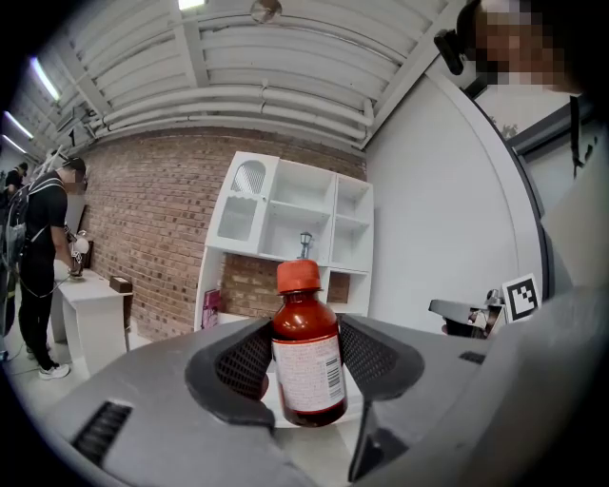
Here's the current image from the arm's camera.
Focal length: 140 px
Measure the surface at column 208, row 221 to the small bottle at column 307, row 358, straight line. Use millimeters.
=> 1235 mm.
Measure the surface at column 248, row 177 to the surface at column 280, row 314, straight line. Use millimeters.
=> 910 mm.
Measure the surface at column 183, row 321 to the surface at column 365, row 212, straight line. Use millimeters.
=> 1644 mm.
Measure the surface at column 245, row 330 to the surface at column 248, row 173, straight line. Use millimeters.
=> 940 mm.
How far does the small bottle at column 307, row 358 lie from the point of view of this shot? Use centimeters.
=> 8.2 cm.
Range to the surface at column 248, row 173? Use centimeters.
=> 81.6 cm.
